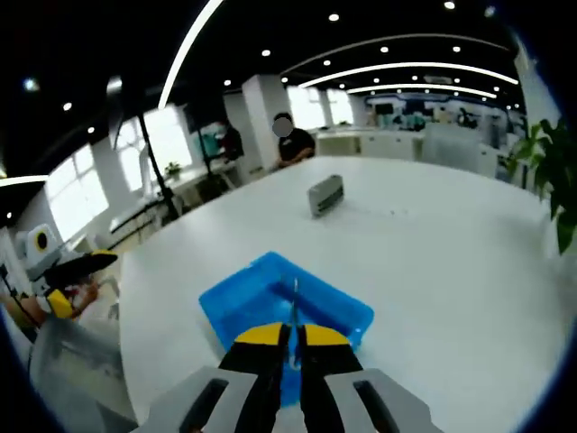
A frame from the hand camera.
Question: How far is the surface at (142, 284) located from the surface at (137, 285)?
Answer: 2 centimeters.

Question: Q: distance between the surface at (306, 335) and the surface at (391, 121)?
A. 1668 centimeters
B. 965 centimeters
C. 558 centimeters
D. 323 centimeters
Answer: C

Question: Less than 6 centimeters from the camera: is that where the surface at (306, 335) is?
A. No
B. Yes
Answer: A

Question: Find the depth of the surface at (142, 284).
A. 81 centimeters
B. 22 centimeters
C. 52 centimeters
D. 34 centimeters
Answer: D

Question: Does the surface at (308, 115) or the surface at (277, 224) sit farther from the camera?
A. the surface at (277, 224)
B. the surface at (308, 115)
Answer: B

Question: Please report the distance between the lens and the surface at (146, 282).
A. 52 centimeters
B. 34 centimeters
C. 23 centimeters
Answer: B

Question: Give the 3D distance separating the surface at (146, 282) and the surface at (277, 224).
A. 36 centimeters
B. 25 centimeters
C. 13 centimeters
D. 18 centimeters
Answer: A

